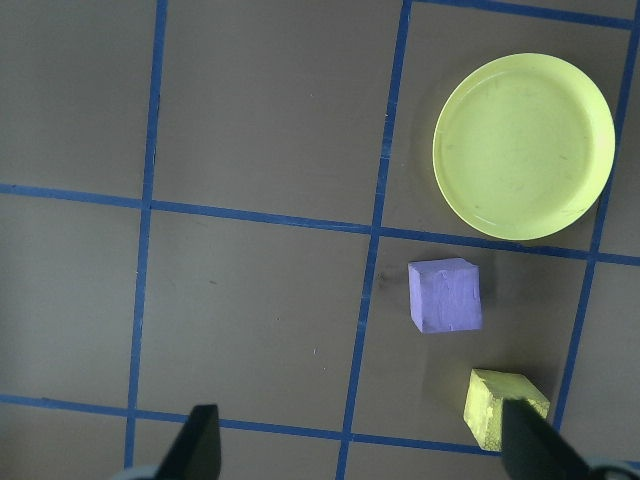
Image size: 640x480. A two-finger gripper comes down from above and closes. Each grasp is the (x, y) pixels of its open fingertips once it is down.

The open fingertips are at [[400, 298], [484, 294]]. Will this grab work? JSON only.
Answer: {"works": true}

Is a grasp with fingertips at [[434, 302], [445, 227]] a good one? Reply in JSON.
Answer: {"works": false, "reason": "finger_hits_object"}

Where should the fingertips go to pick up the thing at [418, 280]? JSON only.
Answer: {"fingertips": [[429, 253], [454, 332]]}

